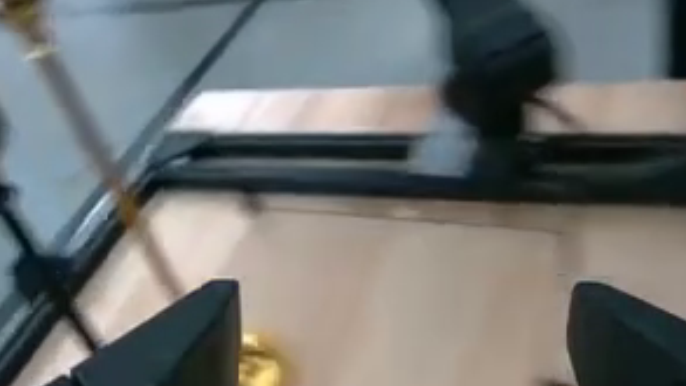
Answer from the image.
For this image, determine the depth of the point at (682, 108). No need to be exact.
69 cm
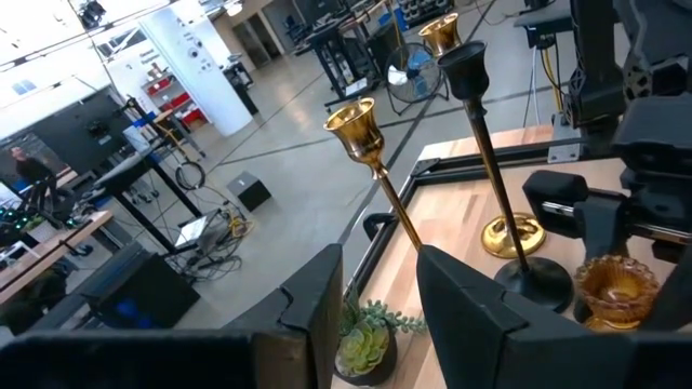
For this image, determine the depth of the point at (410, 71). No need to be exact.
335 cm
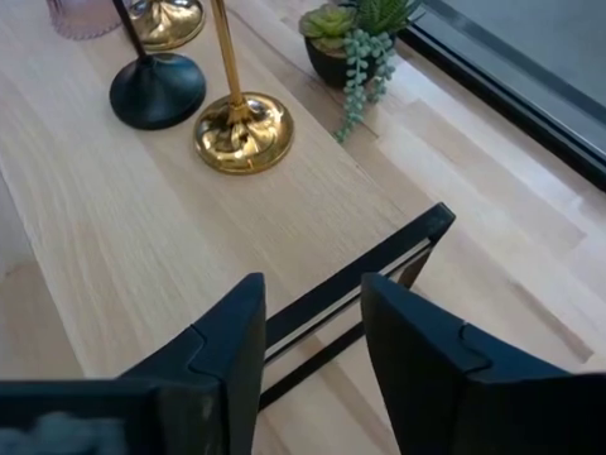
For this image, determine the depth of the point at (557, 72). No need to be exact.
164 cm
